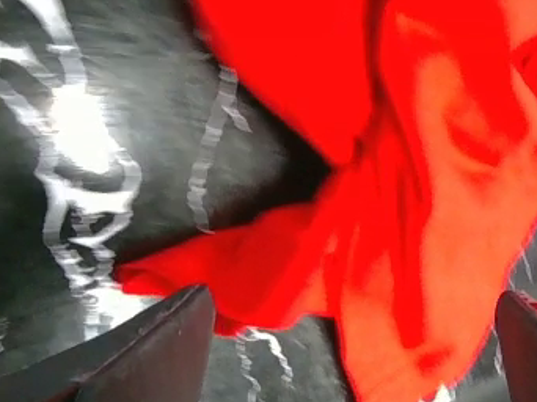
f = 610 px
Q: How far the fingers are from the red cloth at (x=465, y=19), in cm?
A: 9.5
